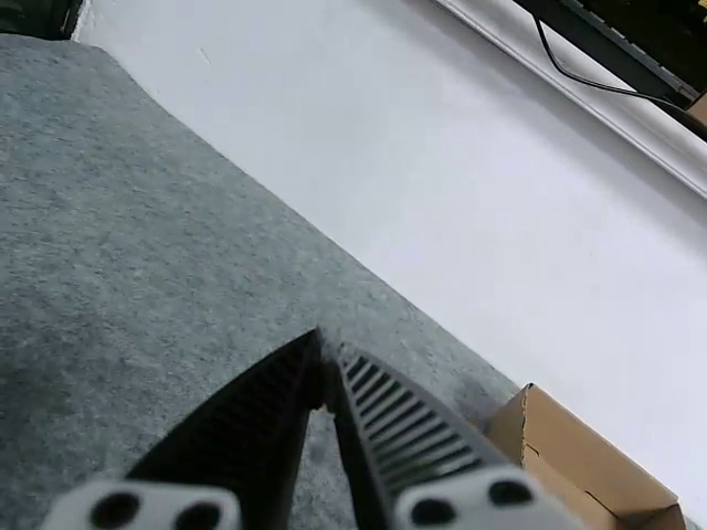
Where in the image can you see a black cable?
(586, 82)

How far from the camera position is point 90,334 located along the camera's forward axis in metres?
0.281

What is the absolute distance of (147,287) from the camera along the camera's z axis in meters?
0.331

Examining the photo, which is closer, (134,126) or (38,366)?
(38,366)

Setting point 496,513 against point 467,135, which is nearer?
point 496,513

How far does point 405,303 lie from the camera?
507 millimetres

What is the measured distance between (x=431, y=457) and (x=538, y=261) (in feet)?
1.336

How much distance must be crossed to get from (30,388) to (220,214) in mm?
230

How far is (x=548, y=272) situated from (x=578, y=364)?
99 mm

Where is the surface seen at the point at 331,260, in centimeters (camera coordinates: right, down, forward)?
(-2.2, -0.4, 49.1)

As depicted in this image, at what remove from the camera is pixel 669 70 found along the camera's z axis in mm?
406

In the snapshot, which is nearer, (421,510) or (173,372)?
(421,510)

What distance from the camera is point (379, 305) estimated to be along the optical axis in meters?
0.477

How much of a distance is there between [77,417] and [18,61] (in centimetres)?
36.7

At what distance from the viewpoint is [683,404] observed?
0.464 metres

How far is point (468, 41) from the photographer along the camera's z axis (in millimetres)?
424

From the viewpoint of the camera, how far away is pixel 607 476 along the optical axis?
41.4cm

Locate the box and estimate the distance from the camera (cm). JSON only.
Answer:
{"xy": [574, 465], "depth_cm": 42.1}

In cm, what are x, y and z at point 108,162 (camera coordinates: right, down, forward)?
(-20.1, -8.3, 40.9)
